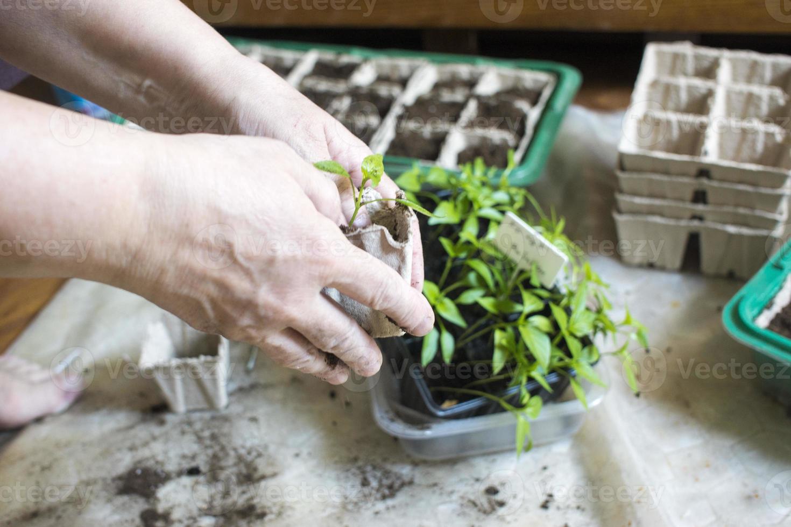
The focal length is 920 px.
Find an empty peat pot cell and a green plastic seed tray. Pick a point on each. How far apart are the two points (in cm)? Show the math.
Empty peat pot cell: pixel (186, 365), depth ≈ 52.2 cm
Green plastic seed tray: pixel (432, 101), depth ≈ 69.4 cm
Offset across the image ≈ 23.2 cm
Depth offset = 69.4 - 52.2 = 17.2 cm
Total distance = sqrt(offset across the image^2 + depth offset^2) = sqrt(23.2^2 + 17.2^2) = 28.9 cm
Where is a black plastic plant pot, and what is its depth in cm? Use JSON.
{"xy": [464, 407], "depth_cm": 47.7}
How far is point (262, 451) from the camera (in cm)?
52.8
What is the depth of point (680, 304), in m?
0.591
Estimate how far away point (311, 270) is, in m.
0.364
